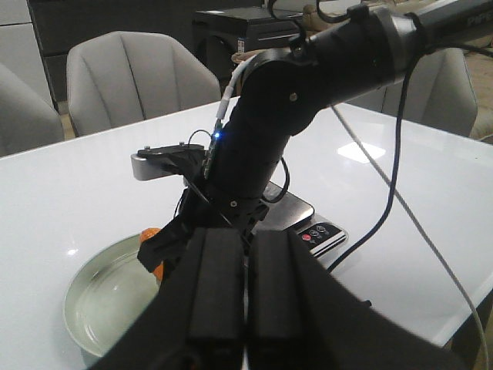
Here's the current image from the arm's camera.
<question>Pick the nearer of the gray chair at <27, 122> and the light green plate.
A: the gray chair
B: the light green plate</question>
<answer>B: the light green plate</answer>
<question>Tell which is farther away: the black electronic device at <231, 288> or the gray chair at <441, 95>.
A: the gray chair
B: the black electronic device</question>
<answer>A: the gray chair</answer>
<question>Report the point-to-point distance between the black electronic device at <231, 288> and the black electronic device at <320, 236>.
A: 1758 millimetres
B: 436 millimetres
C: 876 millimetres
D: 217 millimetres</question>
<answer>B: 436 millimetres</answer>
